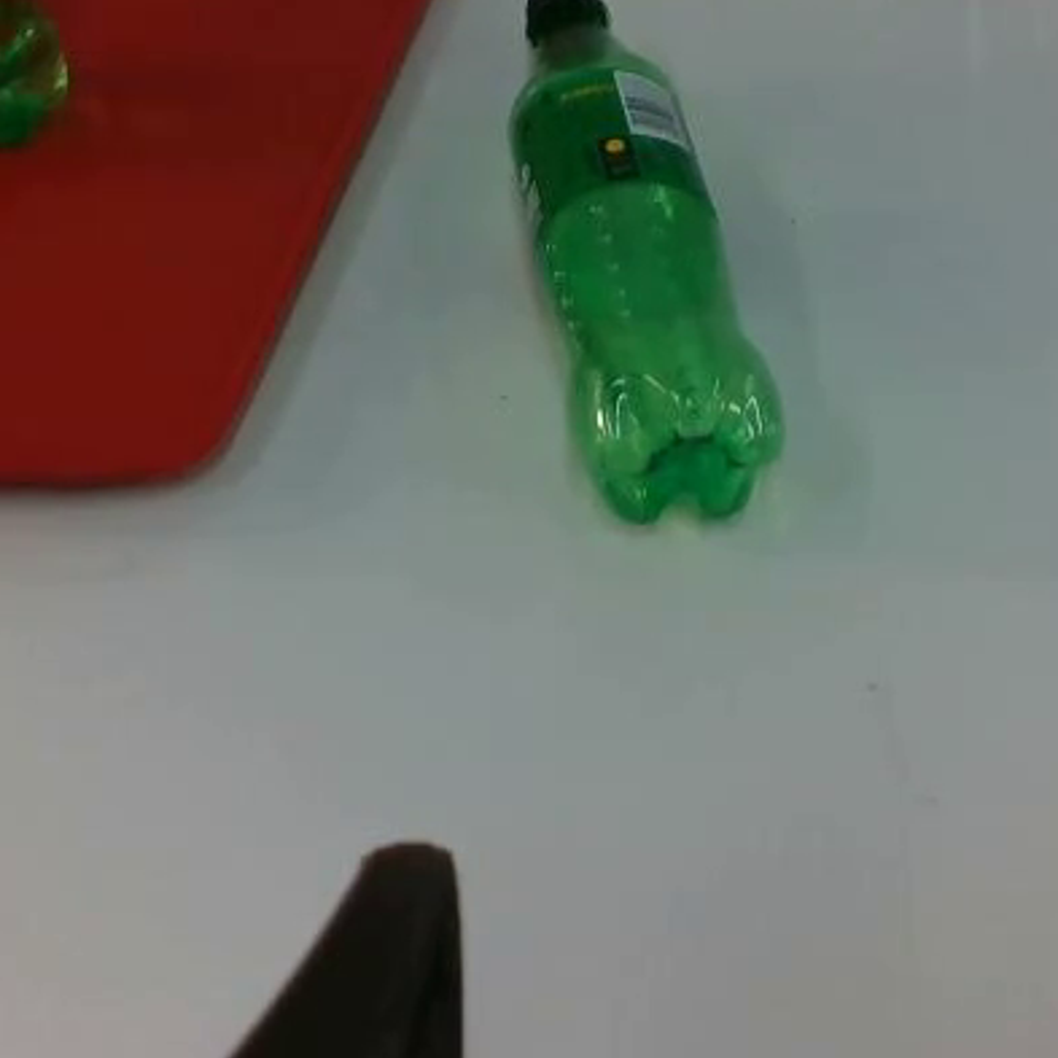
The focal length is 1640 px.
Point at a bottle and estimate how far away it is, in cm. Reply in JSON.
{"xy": [674, 399], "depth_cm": 46.6}
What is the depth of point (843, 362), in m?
0.54
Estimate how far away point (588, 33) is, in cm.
58.5
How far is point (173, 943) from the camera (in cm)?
41.4
